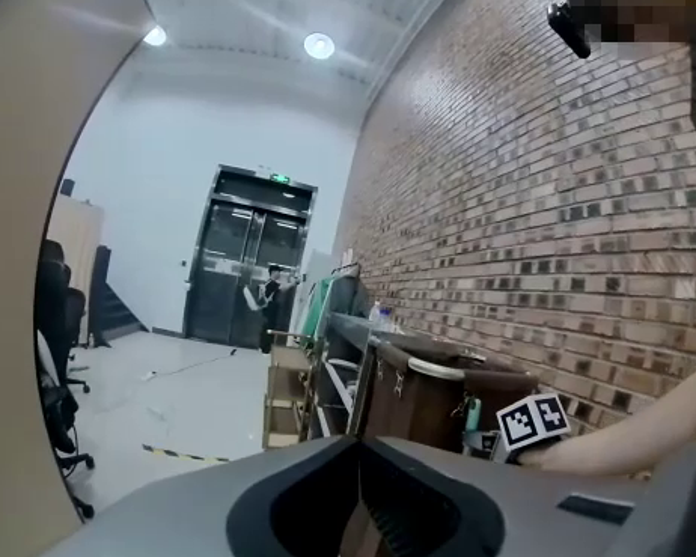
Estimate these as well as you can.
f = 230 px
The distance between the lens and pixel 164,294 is 3532mm.
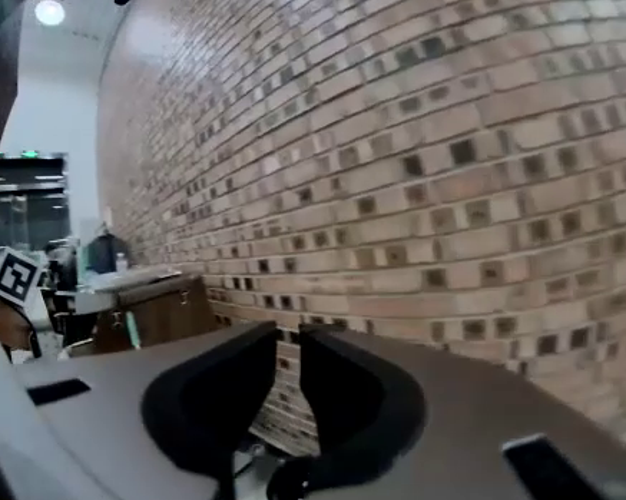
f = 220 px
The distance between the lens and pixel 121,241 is 1602mm.
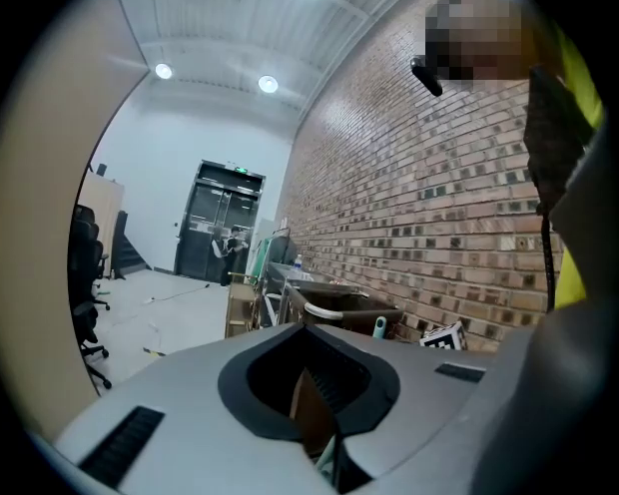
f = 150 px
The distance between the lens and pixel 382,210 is 862mm.
